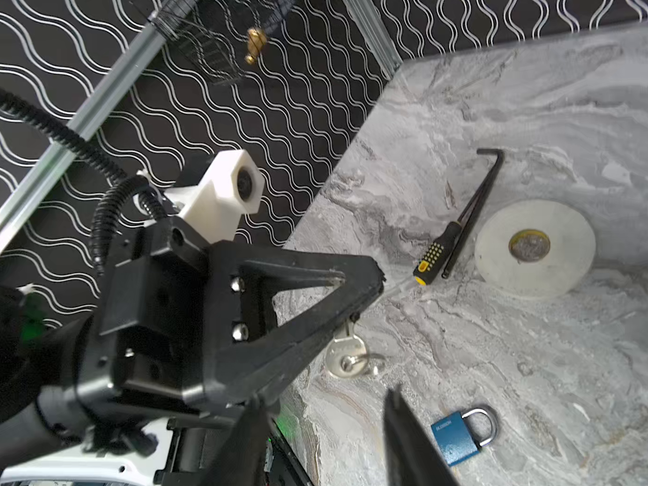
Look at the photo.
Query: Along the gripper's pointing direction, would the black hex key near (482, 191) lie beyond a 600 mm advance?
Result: No.
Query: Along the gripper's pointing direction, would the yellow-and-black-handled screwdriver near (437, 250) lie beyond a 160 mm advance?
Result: Yes.
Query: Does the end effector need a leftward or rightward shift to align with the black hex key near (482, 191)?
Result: right
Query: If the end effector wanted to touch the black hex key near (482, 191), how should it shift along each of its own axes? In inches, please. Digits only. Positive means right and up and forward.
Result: [8.9, -2.5, 13.9]
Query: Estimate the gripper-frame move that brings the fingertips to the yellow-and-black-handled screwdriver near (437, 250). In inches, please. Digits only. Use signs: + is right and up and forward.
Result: [6.0, -4.7, 11.7]
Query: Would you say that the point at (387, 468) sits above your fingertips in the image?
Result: No.
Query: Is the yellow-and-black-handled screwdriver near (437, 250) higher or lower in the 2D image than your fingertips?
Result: Higher.
